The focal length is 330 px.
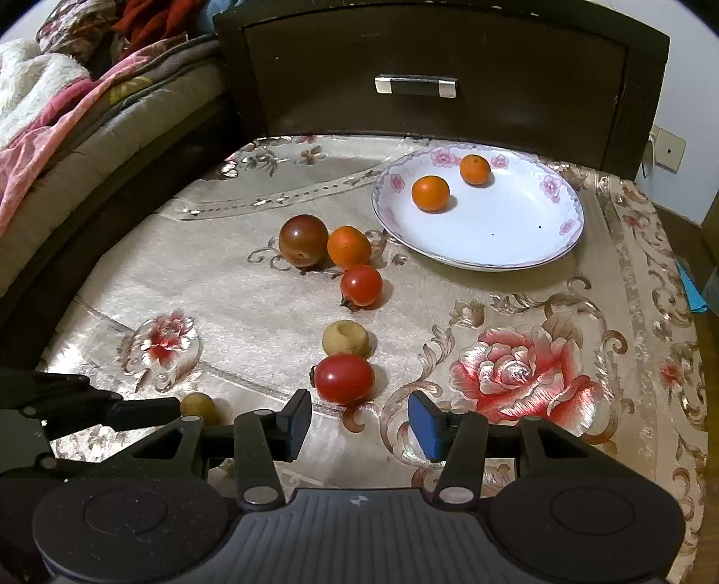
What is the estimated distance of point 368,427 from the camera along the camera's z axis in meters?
0.185

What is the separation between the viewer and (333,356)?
191 mm

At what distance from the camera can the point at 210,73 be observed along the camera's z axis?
13.78 inches

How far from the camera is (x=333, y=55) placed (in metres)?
0.302

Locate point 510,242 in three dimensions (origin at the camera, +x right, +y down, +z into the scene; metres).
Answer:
(0.120, -0.060, 0.246)

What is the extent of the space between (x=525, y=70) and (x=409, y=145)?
0.545 ft

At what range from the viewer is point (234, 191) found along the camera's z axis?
359 millimetres

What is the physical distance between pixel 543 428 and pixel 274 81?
0.468 meters

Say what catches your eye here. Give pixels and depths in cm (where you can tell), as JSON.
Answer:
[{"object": "white plate", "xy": [530, 252]}, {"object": "floral-patterned tabletop", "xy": [517, 310], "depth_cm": 21.6}, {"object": "larger red tomato", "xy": [344, 378], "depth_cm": 18.1}, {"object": "small red tomato", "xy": [361, 285], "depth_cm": 22.5}, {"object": "pale tan round fruit", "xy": [345, 338], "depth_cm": 20.1}, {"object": "dark red-brown round fruit", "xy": [304, 241], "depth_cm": 24.6}]

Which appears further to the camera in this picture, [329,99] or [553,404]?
[329,99]

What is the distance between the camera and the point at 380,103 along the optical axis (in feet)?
1.109

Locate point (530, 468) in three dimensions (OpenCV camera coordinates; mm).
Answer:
(37, 33, 61)

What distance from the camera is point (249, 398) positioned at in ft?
0.673

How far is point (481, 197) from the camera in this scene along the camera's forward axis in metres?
0.285

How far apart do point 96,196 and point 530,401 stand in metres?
0.452

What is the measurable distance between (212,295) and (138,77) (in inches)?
12.80

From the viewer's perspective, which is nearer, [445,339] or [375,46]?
[445,339]

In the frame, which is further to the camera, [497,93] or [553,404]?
[497,93]
